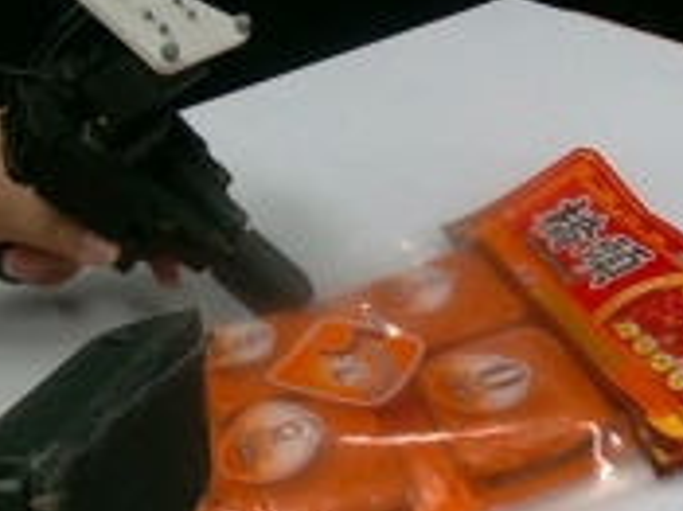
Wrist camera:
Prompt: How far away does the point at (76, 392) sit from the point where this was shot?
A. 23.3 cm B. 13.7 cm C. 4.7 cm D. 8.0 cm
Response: D. 8.0 cm

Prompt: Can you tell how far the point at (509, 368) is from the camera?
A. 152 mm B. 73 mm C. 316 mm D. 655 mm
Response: C. 316 mm

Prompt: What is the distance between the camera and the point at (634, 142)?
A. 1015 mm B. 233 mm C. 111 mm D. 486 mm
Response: D. 486 mm

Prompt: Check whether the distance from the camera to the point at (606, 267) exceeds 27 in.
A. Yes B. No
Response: B. No

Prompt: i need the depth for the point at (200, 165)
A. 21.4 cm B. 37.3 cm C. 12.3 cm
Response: B. 37.3 cm

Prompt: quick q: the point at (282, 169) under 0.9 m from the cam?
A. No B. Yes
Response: B. Yes

